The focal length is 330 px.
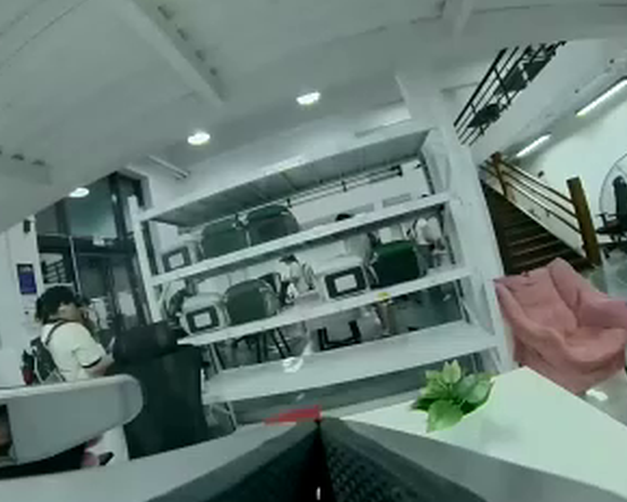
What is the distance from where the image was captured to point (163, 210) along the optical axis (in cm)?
194.7

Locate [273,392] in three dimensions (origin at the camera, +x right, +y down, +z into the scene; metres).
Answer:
(-0.232, 0.814, 1.774)

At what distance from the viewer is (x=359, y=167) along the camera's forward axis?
7.554 feet

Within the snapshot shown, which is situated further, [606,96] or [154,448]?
[606,96]

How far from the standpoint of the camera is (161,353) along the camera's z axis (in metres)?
1.570

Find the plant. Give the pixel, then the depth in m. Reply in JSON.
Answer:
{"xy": [455, 392], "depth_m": 0.594}

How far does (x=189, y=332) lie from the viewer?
6.824ft

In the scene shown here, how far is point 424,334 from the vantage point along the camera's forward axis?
2.151 m

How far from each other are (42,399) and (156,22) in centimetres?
212.0

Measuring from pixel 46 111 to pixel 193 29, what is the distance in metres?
1.344

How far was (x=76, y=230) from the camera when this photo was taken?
17.565 feet

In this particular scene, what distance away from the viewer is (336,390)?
2.396 m

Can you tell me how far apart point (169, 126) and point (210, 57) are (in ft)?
2.467

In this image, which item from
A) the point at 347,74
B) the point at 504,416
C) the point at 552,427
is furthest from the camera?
the point at 347,74

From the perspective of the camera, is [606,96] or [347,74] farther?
[606,96]

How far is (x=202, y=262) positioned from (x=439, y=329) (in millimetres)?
1644

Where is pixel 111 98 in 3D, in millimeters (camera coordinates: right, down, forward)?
(-1602, -1212, 2221)

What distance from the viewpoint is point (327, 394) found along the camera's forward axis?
7.865 ft
